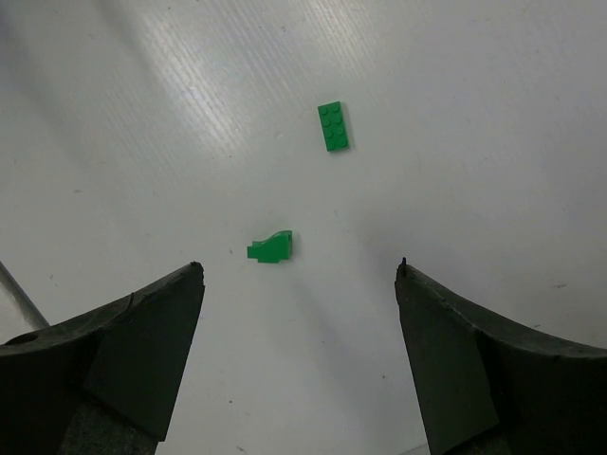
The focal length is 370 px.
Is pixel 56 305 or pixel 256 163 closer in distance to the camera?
pixel 256 163

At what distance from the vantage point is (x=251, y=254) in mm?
282

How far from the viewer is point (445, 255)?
0.278m

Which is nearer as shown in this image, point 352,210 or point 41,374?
point 41,374

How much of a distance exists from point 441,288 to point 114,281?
0.296m

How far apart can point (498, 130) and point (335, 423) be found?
0.895 feet

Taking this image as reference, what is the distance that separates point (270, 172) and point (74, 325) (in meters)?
0.205

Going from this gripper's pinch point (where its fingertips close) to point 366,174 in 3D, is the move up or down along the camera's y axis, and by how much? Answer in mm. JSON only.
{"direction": "up", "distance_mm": 55}

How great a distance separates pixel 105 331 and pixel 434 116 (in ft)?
0.783

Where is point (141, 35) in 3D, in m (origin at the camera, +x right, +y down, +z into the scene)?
(-0.123, -0.138, 0.267)

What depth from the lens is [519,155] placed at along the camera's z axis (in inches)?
10.01

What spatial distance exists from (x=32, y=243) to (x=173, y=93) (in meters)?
0.188

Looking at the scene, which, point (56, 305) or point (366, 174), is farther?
point (56, 305)

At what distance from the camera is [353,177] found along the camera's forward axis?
27.3cm

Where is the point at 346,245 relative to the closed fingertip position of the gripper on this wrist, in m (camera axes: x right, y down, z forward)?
(0.032, -0.004, 0.137)

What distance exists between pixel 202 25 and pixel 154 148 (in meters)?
0.097

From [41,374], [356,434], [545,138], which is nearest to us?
[41,374]

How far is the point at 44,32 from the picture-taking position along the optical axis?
0.276m

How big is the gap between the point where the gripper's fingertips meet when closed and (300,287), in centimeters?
15.3

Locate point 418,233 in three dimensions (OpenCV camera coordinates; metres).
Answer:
(0.080, 0.006, 0.277)

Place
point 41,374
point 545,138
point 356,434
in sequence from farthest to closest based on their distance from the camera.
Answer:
point 356,434 > point 545,138 > point 41,374

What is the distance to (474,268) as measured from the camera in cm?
27.7

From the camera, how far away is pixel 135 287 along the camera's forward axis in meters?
0.320

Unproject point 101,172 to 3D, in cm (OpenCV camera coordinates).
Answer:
(-16.9, -4.2, 29.8)

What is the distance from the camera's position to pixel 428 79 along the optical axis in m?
0.250

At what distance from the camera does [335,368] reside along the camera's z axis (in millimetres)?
313

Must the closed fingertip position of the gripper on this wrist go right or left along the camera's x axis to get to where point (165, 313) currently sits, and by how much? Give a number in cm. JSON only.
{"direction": "left", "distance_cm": 3.9}
